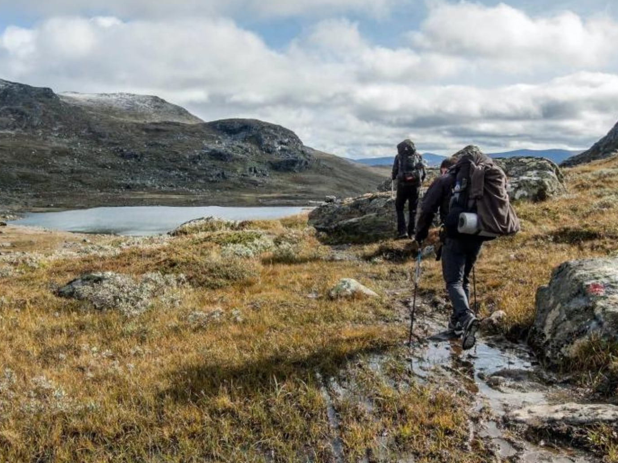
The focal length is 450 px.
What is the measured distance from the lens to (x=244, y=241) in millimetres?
18778

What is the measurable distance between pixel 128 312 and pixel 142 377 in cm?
399

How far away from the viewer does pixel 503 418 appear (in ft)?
18.0

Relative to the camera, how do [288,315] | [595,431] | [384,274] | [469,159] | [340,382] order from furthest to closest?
[384,274], [288,315], [469,159], [340,382], [595,431]

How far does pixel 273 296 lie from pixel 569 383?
663 cm

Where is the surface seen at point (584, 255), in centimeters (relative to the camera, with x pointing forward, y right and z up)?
(1311, 781, -69)

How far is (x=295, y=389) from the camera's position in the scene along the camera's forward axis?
608cm

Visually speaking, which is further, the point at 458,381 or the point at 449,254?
the point at 449,254

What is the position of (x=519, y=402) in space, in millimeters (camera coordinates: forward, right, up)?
(5954, 2713, -2212)

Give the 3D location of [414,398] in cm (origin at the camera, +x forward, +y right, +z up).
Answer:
(582, 134, -214)

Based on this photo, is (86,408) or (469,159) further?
(469,159)

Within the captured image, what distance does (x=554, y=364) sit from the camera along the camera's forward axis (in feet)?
23.5

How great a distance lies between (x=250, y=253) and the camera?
17.2m

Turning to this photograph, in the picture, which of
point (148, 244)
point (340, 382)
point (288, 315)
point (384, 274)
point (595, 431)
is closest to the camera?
point (595, 431)

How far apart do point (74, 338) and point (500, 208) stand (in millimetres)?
8091

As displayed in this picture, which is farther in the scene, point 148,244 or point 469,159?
point 148,244

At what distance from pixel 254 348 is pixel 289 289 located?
4.64 metres

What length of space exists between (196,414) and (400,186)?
47.8ft

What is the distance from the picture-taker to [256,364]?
694 centimetres

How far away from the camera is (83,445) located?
5045mm

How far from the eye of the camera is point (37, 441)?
5.08m

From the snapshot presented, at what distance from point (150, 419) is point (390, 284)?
8.95m

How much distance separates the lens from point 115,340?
8.37 m
